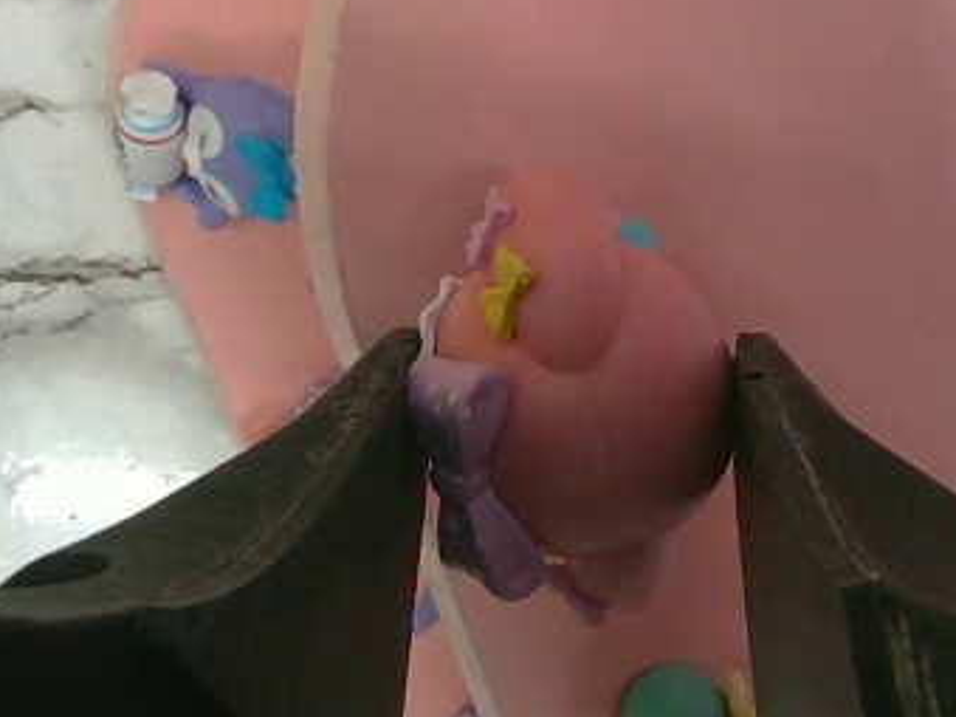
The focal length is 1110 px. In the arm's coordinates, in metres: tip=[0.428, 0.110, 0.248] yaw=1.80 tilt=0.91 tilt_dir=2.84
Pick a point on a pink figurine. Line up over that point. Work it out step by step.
Pink figurine: pixel (568, 385)
Spot straight below the gripper: (582, 355)
Gap right in the image ≈ -0.009 m
Gap up in the image ≈ 0.001 m
Image right, in the arm's axes = (cos(yaw), sin(yaw)) = (cos(1.80), sin(1.80)) = (-0.227, 0.974)
Image up, in the arm's axes = (-sin(yaw), cos(yaw)) = (-0.974, -0.227)
Move = gap right × image right + gap up × image up = -0.009 × (-0.227, 0.974) + 0.001 × (-0.974, -0.227) = (0.001, -0.009) m
Goal = tip + move = (0.428, 0.110) + (0.001, -0.009) = (0.429, 0.101) m
Length of the move = √(0.001² + (-0.009)²) = 0.009 m
Lined up to begin with (within 0.02 m)? 0.009 < 0.02, so yes
